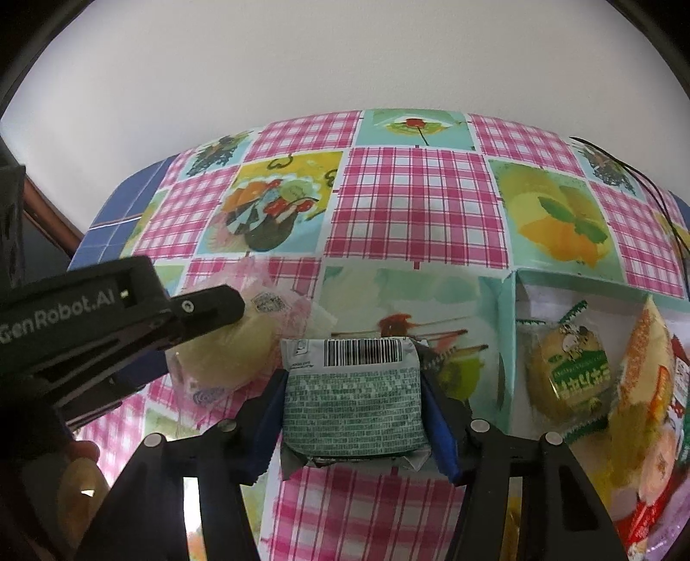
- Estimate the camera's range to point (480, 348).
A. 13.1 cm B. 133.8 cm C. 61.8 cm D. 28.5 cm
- A
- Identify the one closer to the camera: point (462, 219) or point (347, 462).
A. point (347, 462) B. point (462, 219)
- A
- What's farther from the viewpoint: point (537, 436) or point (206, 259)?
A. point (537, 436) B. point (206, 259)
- B
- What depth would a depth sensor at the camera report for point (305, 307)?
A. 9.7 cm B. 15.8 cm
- B
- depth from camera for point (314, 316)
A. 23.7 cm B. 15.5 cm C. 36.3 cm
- B
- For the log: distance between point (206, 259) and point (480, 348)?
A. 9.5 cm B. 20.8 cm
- B
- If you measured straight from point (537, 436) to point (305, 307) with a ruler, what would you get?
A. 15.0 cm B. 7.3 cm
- A
